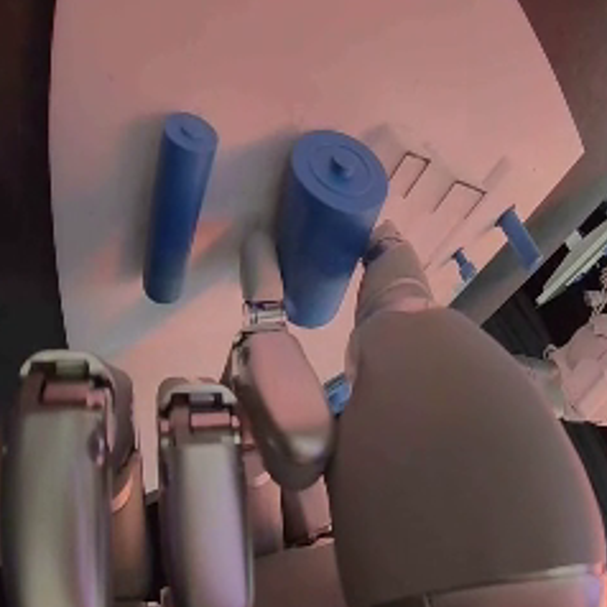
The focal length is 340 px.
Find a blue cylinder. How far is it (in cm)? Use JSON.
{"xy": [190, 146], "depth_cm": 7.1}
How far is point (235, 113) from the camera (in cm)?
8.7
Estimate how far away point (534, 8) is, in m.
0.10
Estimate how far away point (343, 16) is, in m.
0.08
